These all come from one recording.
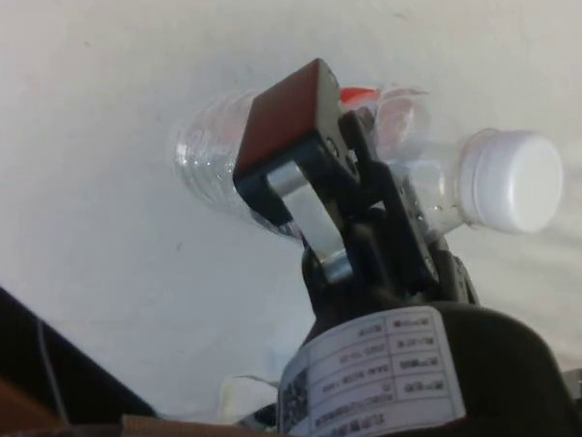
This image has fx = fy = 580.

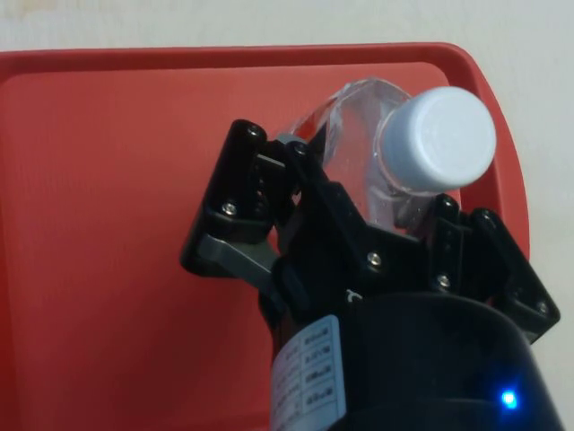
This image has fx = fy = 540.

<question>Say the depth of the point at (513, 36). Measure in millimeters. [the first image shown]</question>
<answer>491</answer>
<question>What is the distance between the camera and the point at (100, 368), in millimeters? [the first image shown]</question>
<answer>836</answer>
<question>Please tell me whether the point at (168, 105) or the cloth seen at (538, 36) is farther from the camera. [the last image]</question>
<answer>cloth seen at (538, 36)</answer>
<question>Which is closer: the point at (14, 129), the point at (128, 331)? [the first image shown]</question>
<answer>point at (14, 129)</answer>
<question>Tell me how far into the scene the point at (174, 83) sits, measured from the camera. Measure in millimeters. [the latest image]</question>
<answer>376</answer>
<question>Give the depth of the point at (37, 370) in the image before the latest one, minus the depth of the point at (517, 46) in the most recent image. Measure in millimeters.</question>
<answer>490</answer>
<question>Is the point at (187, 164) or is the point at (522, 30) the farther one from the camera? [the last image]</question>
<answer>point at (522, 30)</answer>
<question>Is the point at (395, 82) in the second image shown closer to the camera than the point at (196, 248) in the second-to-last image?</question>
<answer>yes</answer>
